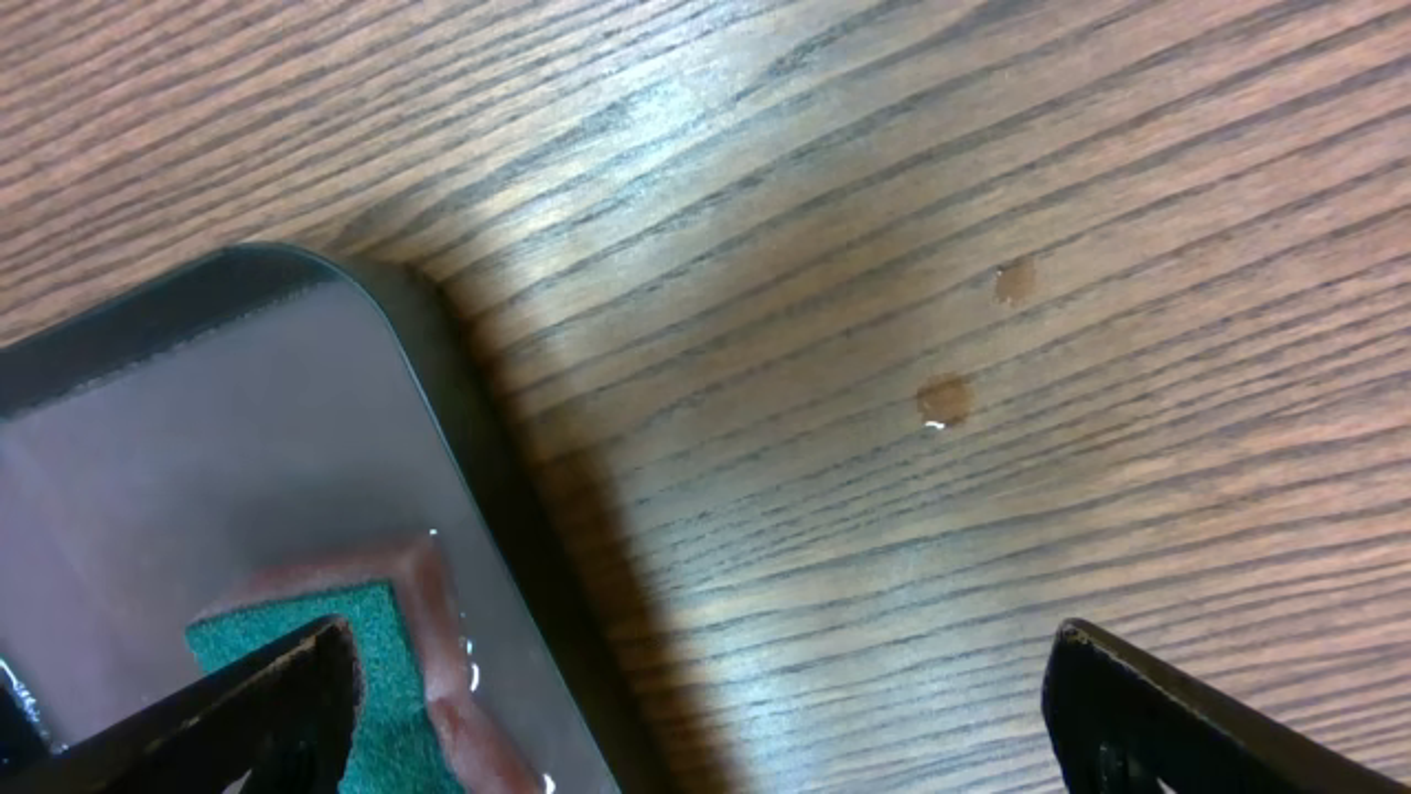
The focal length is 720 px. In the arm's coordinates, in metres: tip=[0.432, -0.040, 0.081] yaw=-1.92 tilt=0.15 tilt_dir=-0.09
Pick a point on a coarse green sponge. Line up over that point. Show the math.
Coarse green sponge: at (393, 762)
Going straight down, the gripper lands at: (714, 440)
Gap right in the picture ≈ -0.076 m
Gap up in the picture ≈ -0.075 m
Picture right, in the arm's axes = (cos(yaw), sin(yaw)) = (cos(-1.92), sin(-1.92)) = (-0.342, -0.940)
Picture up, in the arm's axes = (-sin(yaw), cos(yaw)) = (0.940, -0.342)
Move = gap right * picture right + gap up * picture up = -0.076 * (-0.342, -0.940) + (-0.075) * (0.940, -0.342) = (-0.045, 0.097) m
Goal = tip + move = (0.432, -0.040) + (-0.045, 0.097) = (0.387, 0.057) m
Length of the move = sqrt((-0.045)^2 + 0.097^2) = 0.107 m
Lined up before moving (within 0.02 m)? 0.107 >= 0.02, so no
